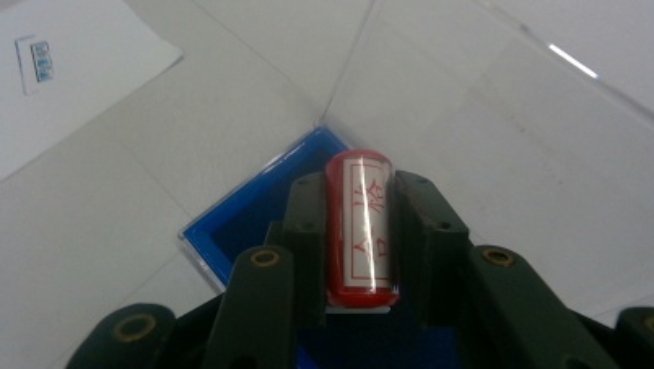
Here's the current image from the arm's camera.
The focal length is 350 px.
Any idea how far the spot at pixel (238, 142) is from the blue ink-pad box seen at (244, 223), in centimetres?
approximately 5 cm
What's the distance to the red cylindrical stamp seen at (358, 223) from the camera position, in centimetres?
approximately 9 cm
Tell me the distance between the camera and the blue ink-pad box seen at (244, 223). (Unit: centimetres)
approximately 16 cm
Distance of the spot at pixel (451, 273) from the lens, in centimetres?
approximately 7 cm
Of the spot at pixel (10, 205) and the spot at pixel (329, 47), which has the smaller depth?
the spot at pixel (10, 205)
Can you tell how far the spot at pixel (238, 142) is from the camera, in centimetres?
approximately 19 cm
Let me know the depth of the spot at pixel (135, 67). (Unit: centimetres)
approximately 21 cm
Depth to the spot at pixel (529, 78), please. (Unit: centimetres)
approximately 21 cm
